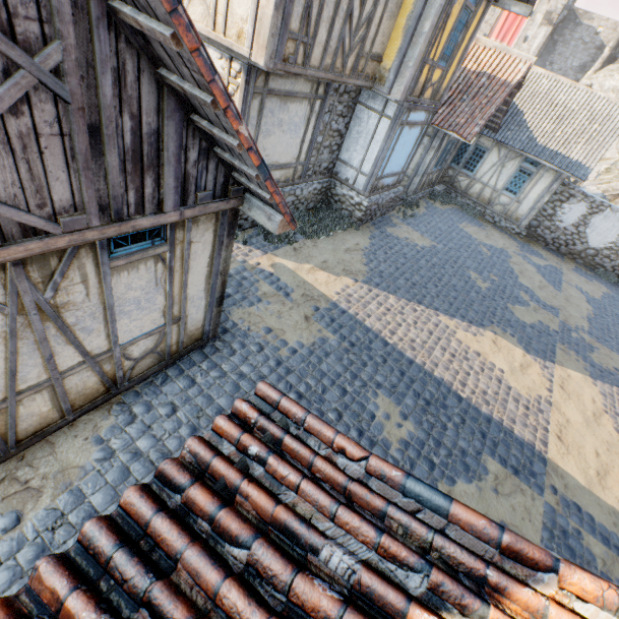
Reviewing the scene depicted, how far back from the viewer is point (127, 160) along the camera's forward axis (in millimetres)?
2778

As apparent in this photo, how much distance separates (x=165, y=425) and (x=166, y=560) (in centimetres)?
389

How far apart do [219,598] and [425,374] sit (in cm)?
686

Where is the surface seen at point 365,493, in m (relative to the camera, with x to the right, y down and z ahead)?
(0.28, 0.93, 1.63)

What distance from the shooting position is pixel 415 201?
52.2 ft

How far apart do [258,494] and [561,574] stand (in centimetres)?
136

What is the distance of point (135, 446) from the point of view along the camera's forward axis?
4.58 metres

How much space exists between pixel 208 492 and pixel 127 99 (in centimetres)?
280

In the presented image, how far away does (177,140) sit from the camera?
2.98 meters

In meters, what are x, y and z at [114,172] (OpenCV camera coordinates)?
(-1.60, -1.13, 2.71)

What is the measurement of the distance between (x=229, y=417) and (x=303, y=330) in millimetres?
5220

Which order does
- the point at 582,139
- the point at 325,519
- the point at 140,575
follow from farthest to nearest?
1. the point at 582,139
2. the point at 325,519
3. the point at 140,575

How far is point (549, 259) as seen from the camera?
52.8 feet

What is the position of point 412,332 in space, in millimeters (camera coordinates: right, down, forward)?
(2667, 610, 8383)

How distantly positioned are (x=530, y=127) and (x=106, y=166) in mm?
19429

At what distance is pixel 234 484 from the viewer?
5.51 ft

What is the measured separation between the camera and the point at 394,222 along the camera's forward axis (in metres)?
13.4

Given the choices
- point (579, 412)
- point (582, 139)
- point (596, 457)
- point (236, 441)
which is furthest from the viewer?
point (582, 139)

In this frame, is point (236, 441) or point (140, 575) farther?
point (236, 441)

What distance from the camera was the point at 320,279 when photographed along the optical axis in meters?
8.88

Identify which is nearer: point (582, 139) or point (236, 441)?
point (236, 441)

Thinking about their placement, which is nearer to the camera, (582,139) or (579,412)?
(579,412)

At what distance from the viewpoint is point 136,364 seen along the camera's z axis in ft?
16.3
